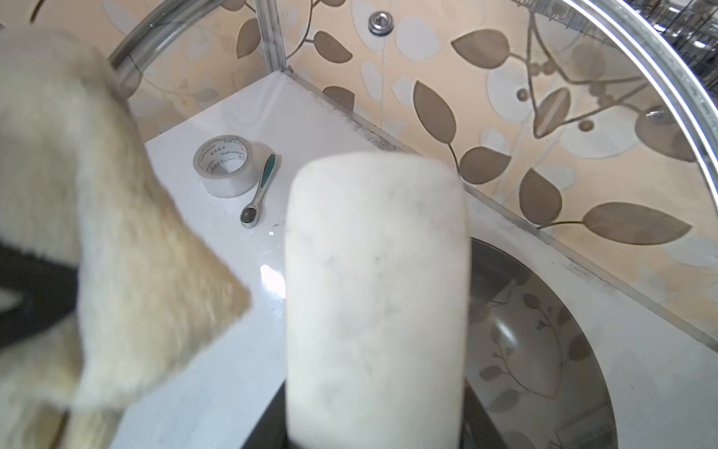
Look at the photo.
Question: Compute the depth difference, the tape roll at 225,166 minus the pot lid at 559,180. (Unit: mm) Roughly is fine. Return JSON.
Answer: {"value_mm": 101}

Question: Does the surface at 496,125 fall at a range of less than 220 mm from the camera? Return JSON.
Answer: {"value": false}

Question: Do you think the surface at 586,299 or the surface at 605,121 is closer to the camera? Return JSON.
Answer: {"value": "surface at 605,121"}

